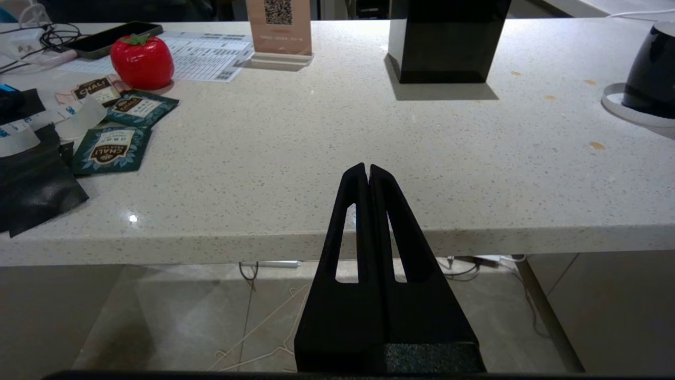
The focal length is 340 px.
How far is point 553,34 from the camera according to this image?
672 mm

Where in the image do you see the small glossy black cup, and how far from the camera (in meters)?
(654,73), 0.416 meters

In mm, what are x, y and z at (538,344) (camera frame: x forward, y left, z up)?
(1105, -653, -488)

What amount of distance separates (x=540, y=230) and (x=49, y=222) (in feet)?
1.551

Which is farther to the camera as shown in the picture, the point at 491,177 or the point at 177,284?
the point at 177,284

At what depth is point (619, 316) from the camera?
828 mm

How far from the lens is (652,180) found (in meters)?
0.362

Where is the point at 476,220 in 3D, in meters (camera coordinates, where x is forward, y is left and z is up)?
(0.329, -0.134, -0.024)

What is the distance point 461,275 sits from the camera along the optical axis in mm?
1283

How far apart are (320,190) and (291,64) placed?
1.068 ft

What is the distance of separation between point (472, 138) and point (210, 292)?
112.5cm

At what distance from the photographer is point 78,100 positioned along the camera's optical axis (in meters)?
0.483

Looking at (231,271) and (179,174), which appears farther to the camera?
(231,271)

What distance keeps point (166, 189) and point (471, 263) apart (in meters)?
1.211

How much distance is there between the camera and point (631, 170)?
1.232 ft

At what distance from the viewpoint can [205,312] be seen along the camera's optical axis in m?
1.197

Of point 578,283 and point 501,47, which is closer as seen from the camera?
point 501,47

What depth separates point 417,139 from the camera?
1.388ft
